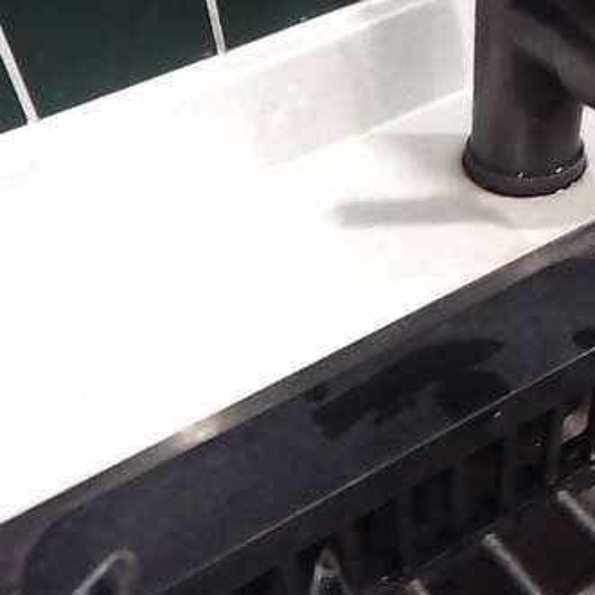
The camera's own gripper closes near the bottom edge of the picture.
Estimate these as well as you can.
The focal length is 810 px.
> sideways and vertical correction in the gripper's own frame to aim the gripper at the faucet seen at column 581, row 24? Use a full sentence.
The sideways and vertical offset from the gripper's axis to the faucet seen at column 581, row 24 is 0.082 meters right and 0.029 meters up.
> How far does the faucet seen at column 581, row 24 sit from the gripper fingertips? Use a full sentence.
The gap between the jaw tips and the faucet seen at column 581, row 24 is about 0.180 meters.
